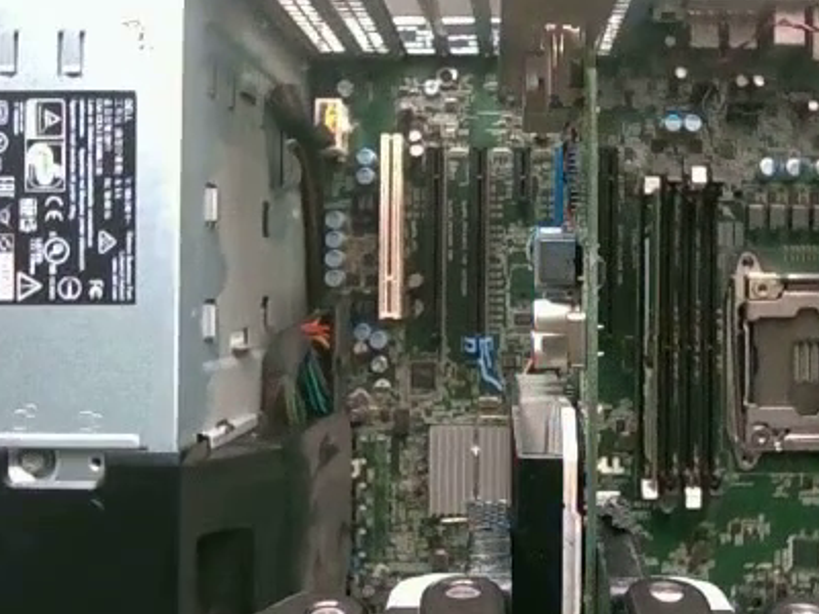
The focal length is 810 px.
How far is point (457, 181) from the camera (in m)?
0.386
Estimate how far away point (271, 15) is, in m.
0.321
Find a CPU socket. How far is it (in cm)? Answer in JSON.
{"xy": [807, 332], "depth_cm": 38.2}
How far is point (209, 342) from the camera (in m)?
0.267
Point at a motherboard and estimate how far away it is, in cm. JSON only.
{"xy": [789, 203], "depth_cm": 38.5}
